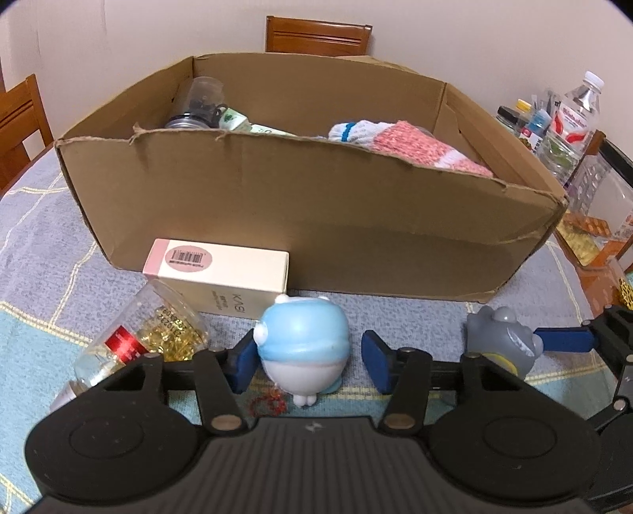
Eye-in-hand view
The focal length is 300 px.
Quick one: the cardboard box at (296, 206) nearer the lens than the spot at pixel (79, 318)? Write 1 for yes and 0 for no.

1

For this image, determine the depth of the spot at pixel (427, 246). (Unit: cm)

14.7 centimeters

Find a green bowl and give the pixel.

no green bowl in view

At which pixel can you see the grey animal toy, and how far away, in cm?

(502, 339), 13.6 centimeters

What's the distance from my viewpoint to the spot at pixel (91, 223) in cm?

14.6 centimeters

